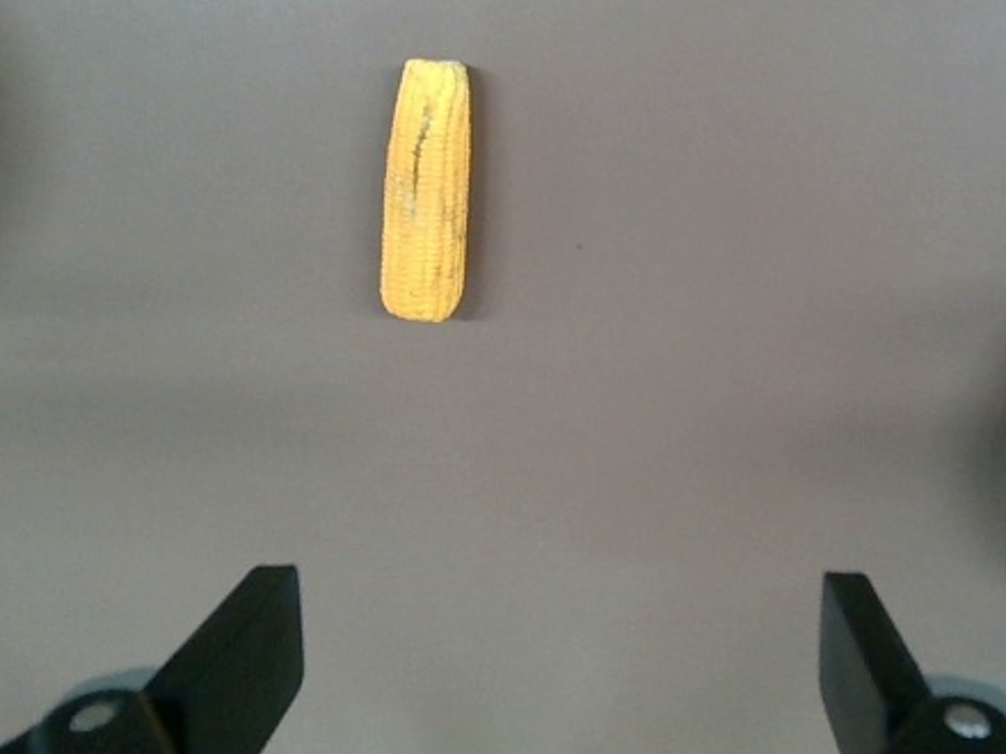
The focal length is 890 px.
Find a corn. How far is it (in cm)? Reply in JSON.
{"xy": [426, 186], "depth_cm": 50.8}
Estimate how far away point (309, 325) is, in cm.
57.7
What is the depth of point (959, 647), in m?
0.614
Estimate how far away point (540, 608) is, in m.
0.616
